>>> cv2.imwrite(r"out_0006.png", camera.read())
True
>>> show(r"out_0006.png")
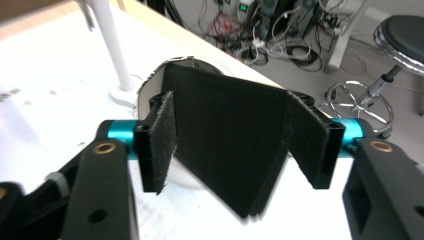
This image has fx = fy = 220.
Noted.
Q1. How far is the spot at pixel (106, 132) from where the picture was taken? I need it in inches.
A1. about 3 inches

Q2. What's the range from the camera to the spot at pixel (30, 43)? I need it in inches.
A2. about 16 inches

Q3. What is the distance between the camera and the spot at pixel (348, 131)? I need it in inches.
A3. about 3 inches

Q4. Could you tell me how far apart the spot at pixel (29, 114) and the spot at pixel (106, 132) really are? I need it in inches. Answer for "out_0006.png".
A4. about 13 inches

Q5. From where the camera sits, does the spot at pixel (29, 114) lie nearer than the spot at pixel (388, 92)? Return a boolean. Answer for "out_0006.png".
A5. true

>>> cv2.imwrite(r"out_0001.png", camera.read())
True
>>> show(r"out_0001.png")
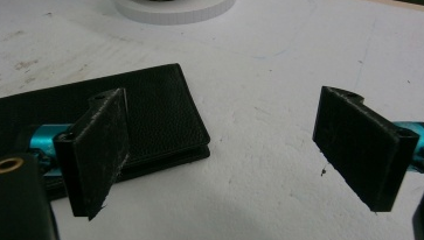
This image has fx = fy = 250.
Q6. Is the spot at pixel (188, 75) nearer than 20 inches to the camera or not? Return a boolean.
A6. true

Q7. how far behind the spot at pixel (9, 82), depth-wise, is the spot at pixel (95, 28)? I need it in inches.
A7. about 3 inches

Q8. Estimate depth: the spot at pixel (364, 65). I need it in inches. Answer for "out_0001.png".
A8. about 10 inches

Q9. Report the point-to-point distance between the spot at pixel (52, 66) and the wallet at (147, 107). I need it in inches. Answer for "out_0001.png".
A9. about 5 inches

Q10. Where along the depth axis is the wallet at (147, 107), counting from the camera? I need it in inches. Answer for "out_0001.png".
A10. about 7 inches

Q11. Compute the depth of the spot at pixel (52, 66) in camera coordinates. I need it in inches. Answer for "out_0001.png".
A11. about 10 inches

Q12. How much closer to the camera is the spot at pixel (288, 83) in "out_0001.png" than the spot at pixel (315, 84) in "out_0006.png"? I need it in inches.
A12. 44 inches

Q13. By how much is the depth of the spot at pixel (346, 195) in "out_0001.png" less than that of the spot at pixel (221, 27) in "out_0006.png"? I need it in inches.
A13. 55 inches

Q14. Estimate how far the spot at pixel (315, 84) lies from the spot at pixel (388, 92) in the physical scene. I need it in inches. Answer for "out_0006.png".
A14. about 18 inches

